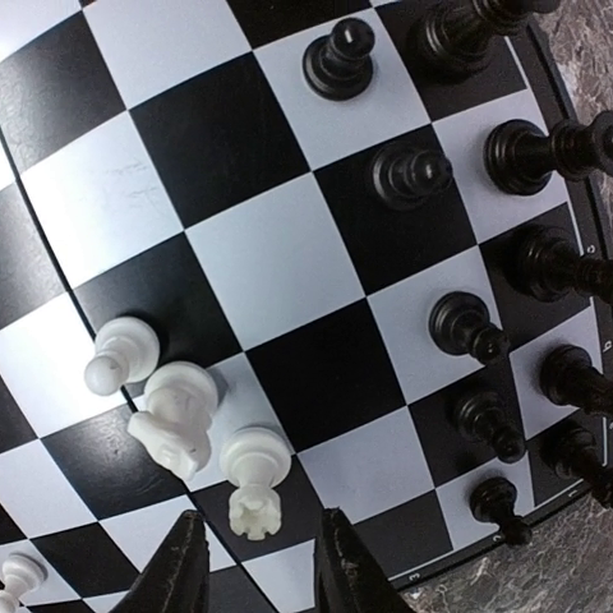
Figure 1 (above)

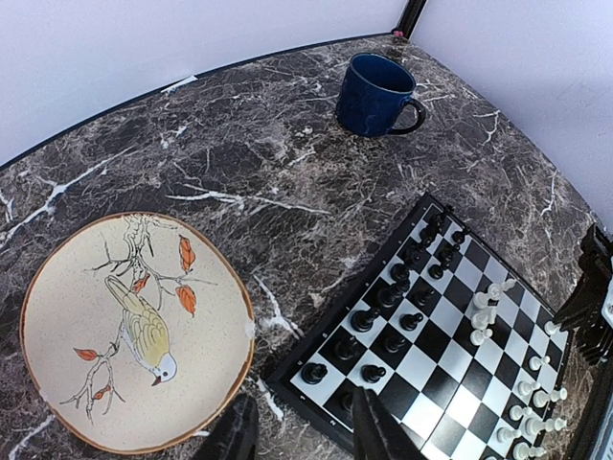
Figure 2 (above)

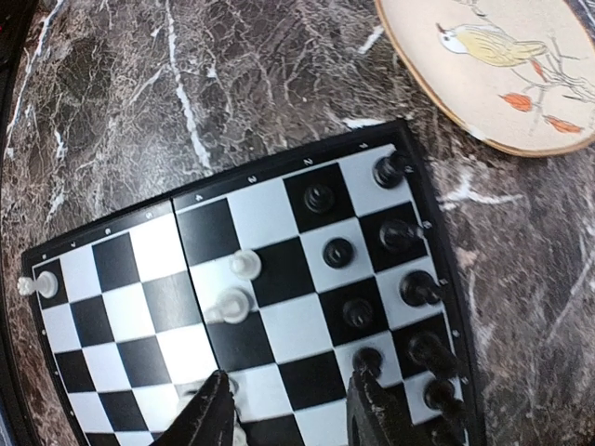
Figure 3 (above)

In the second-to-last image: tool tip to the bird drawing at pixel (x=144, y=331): 19.7 cm
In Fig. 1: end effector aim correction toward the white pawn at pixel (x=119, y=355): left 2.9 cm; up 4.1 cm
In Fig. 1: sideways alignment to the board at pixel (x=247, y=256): left 0.4 cm
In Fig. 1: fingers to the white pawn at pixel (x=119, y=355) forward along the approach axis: 1.2 cm
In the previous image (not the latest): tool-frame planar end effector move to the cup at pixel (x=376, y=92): right 8.7 cm; up 9.1 cm
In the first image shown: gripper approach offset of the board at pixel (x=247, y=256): 3.2 cm
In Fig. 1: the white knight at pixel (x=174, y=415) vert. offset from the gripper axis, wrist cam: up 3.0 cm
